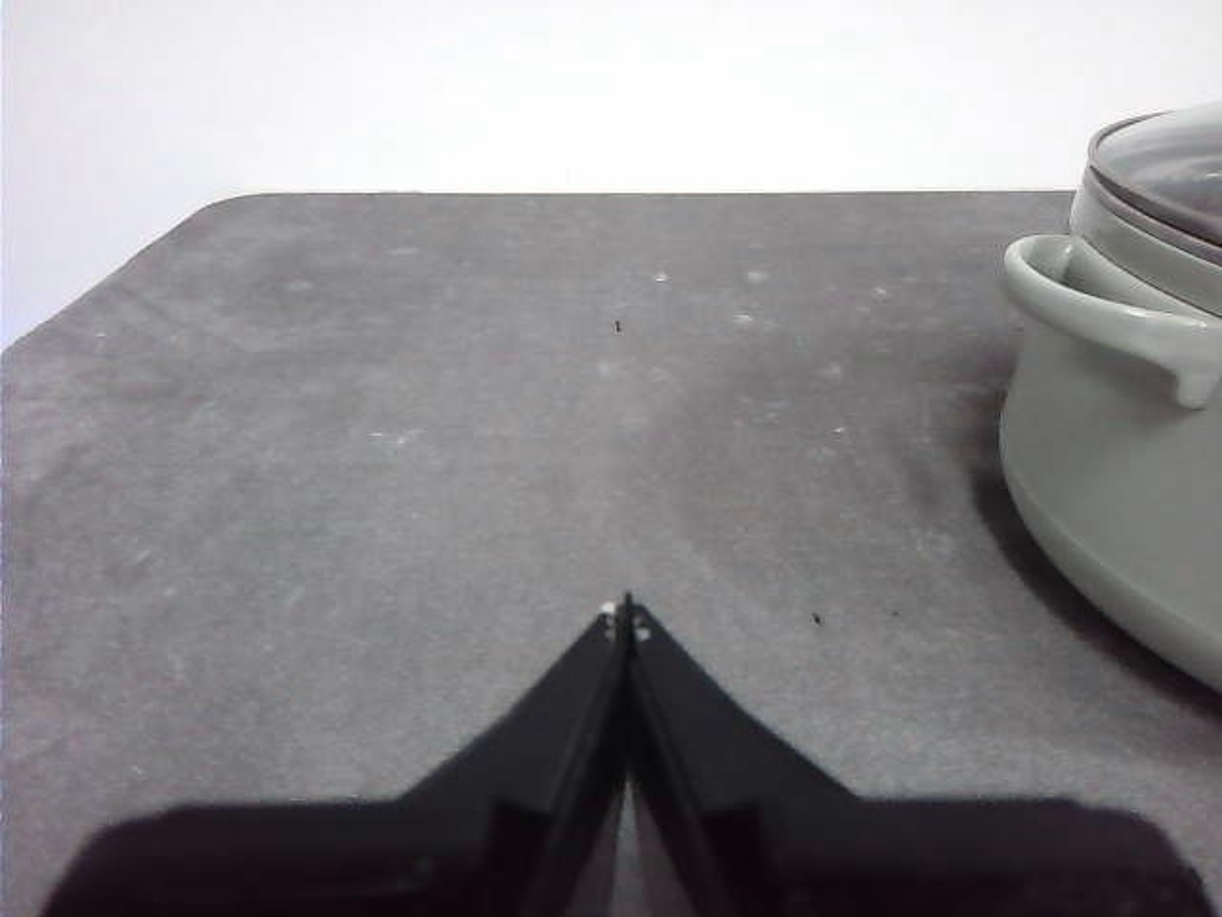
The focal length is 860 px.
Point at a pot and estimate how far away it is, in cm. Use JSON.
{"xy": [1114, 402], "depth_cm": 25.9}
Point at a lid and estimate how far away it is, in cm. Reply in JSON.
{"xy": [1156, 161], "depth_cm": 31.0}
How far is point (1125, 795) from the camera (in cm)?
24.3
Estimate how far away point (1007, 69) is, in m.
0.71
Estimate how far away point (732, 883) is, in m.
0.07
